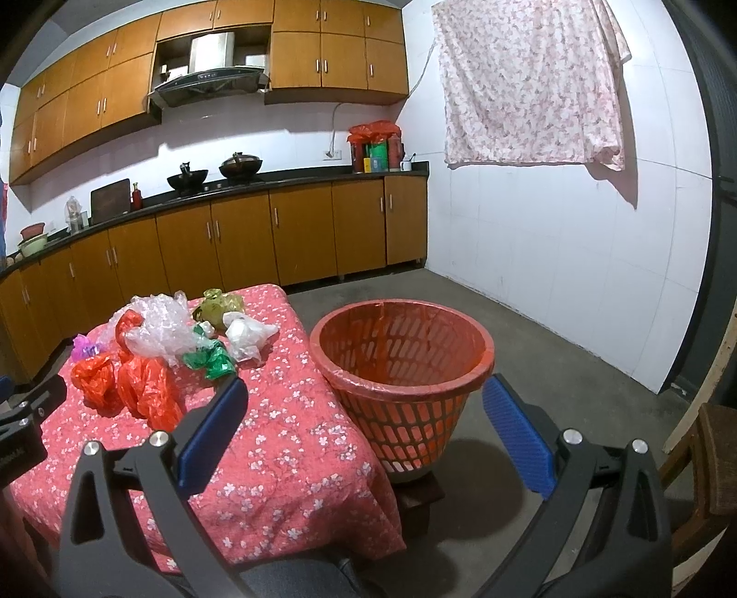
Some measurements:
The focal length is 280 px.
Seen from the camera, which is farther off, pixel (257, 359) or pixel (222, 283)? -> Pixel (222, 283).
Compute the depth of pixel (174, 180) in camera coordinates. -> 1.41 metres.
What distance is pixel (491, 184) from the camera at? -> 1.40 metres.
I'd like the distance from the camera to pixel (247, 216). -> 1.57 metres.
